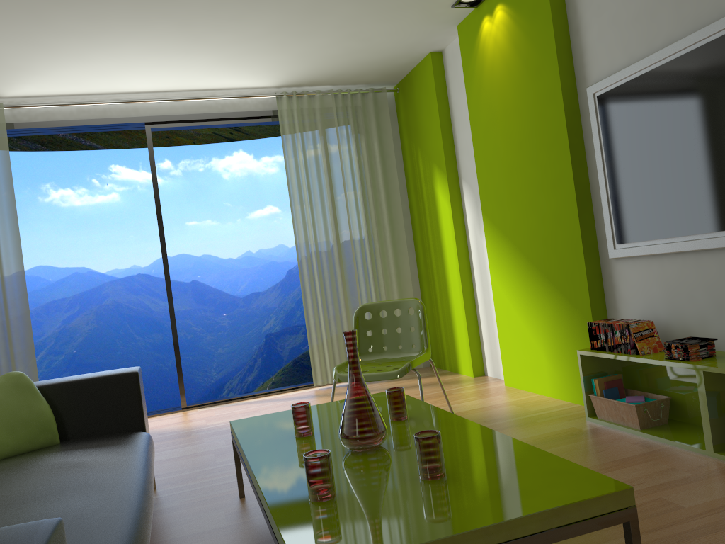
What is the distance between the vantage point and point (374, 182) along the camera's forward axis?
5.68 metres

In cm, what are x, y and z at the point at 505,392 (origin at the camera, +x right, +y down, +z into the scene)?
(99, 83, 433)

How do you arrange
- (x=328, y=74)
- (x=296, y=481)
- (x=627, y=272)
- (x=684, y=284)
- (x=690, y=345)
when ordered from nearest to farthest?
(x=296, y=481) < (x=690, y=345) < (x=684, y=284) < (x=627, y=272) < (x=328, y=74)

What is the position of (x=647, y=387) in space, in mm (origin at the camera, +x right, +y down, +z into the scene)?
(1470, 594, 3240)

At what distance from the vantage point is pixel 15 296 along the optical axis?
4.80 meters

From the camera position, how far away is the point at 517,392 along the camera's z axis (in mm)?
4280

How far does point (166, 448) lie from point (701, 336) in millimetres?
3136

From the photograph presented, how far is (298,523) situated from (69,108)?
15.1ft

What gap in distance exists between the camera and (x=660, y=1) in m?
2.89

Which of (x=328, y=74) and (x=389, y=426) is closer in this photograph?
(x=389, y=426)

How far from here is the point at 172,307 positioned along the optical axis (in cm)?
528

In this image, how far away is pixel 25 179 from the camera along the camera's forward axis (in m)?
10.3

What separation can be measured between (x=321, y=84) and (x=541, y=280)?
9.05 feet

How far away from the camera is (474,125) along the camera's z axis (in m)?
4.50

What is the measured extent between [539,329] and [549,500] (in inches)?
104

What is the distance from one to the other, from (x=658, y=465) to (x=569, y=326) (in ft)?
4.05

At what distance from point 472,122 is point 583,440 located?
7.95 ft

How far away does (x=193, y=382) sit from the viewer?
36.8 ft

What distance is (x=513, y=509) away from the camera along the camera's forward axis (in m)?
1.44

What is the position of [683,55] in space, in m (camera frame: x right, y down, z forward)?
(1.42, -0.95, 2.77)

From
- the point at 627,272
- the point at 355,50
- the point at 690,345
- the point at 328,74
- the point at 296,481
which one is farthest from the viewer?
the point at 328,74

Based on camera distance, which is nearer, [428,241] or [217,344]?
[428,241]

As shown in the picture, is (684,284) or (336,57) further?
(336,57)
